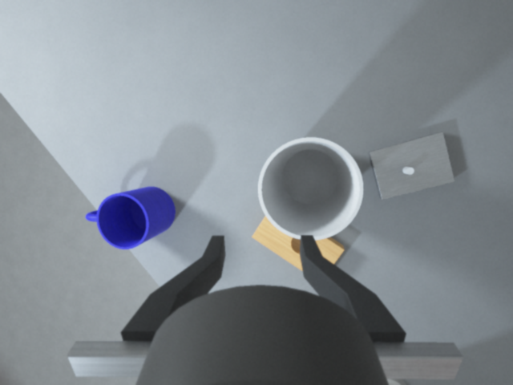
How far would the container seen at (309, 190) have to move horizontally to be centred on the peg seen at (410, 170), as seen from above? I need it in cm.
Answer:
12.0 centimeters
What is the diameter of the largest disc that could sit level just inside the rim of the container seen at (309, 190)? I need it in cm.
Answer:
8.8 centimeters
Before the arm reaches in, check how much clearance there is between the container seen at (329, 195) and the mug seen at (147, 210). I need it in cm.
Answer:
16.1 centimeters
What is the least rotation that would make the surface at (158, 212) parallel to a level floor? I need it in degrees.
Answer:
90 deg
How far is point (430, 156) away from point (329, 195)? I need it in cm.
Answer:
13.1 centimeters
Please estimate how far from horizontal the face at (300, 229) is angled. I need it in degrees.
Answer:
89 deg
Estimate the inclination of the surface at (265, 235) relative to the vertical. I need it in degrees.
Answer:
90 deg
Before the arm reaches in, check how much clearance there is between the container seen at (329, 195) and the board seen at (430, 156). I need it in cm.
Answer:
3.9 centimeters
